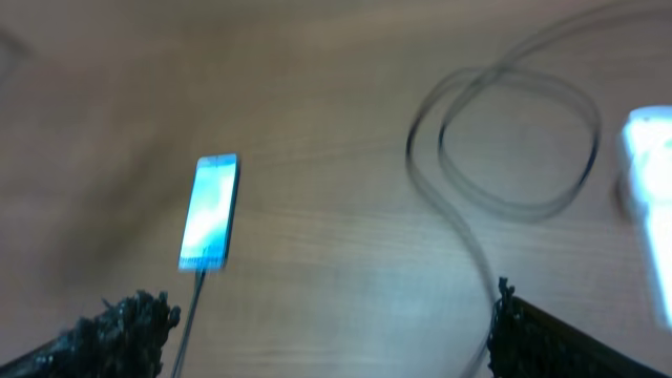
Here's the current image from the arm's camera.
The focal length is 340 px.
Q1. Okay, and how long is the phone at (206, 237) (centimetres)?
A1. 17.3 cm.

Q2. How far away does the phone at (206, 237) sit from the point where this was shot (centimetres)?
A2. 48.3 cm.

